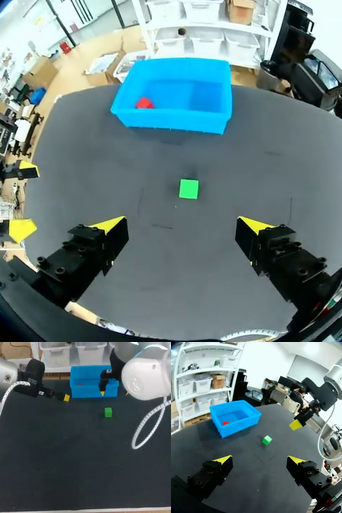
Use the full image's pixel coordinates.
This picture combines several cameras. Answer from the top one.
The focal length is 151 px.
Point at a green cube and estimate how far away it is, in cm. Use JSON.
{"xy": [188, 188], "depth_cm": 24.0}
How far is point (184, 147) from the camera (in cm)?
29.0
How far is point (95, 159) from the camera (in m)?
0.297
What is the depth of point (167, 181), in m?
0.275
